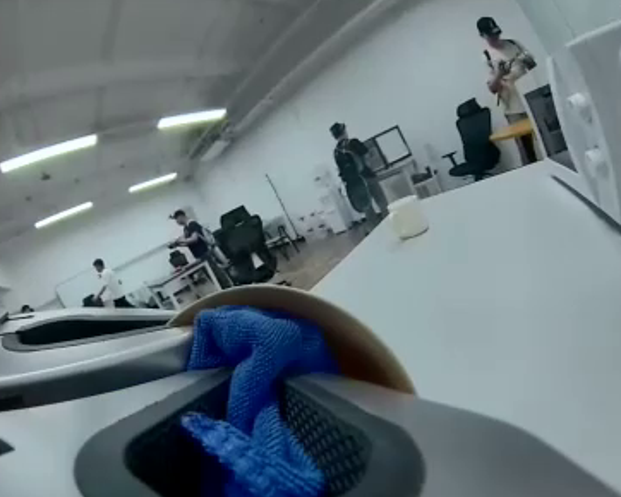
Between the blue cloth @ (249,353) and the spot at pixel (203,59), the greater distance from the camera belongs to the spot at pixel (203,59).
